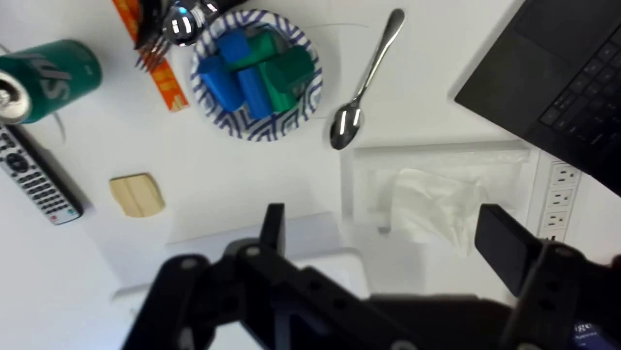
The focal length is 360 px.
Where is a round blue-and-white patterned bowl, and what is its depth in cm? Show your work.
Location: (268, 129)
Edges: (190, 75), (321, 75)
Size in pixels = 321 − 190 = 131 px
Actual size ≈ 14.9 cm
Distance from the camera = focal length × actual size / size in pixels = 360 × 14.9 / 131 = 40.9 cm
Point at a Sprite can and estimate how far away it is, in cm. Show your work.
Location: (50, 73)
Edges: (37, 46), (54, 111)
Size in pixels = √((54 − 37)² + (111 − 46)²) = 67 px
Actual size ≈ 6.9 cm
Distance from the camera = focal length × actual size / size in pixels = 360 × 6.9 / 67 = 37.1 cm
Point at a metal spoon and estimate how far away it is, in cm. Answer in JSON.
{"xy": [348, 118], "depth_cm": 46.5}
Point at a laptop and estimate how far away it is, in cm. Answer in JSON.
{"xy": [542, 86], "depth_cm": 44.0}
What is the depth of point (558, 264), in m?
0.107
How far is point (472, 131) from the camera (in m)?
0.477
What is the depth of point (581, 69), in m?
0.428
